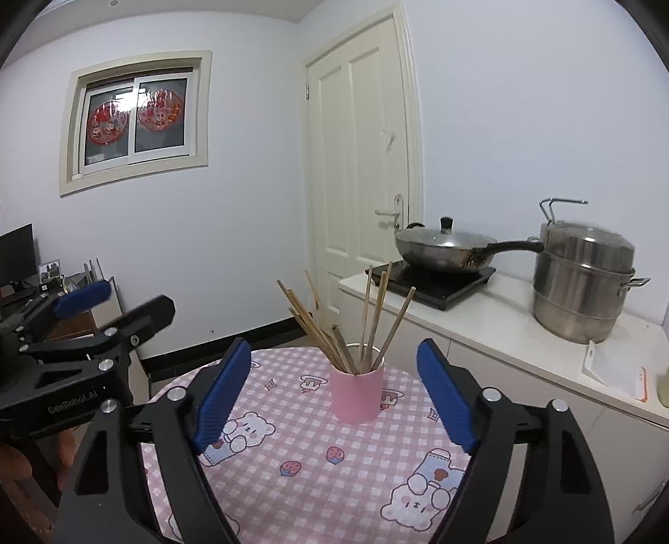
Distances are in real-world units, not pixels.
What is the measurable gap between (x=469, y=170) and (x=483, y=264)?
0.40 m

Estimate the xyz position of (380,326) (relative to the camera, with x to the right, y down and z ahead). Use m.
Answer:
(0.116, 0.138, 0.650)

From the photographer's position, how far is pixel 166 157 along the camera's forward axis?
120.5cm

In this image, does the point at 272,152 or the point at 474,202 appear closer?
the point at 474,202

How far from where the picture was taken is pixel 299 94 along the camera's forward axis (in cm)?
147.5

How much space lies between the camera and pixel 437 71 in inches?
28.96

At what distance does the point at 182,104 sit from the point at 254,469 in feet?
5.80

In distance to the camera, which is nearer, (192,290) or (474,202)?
(474,202)

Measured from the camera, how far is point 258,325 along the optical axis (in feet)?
5.79

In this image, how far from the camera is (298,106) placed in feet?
4.95

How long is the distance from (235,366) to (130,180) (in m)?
1.58

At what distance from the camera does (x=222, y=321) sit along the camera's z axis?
1.61m

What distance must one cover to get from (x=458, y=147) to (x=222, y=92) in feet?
4.47

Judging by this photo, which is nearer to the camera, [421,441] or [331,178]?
[421,441]

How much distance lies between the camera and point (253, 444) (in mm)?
305

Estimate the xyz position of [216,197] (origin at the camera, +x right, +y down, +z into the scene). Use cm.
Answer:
(-69.1, -44.2, 140.1)

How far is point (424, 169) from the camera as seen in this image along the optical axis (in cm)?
94.3

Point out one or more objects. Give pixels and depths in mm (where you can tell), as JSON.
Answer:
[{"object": "white counter", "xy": [482, 319], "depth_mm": 504}, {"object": "lidded wok", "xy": [443, 249], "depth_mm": 582}, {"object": "pink checked cloth", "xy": [316, 472], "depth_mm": 265}, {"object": "steel steamer pot", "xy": [584, 286]}, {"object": "white door", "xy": [359, 188], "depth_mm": 1277}, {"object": "pink cup", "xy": [356, 395], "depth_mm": 328}]
